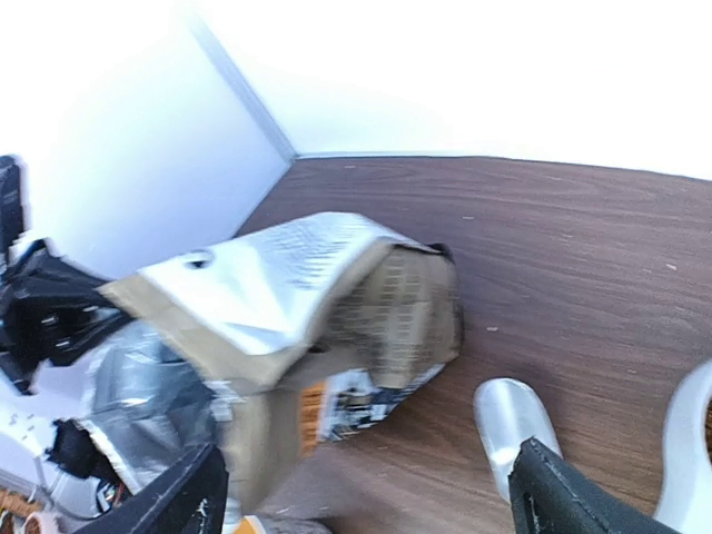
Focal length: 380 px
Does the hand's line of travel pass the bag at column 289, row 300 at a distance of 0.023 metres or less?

Nope

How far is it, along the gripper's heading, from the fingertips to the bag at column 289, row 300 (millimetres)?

122 millimetres

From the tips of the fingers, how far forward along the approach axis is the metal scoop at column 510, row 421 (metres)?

0.138 metres

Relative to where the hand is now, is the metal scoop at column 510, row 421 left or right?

Right

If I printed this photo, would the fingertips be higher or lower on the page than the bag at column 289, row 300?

Lower

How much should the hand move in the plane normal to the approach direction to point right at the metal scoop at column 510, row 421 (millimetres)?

119 millimetres to the right, 140 millimetres down

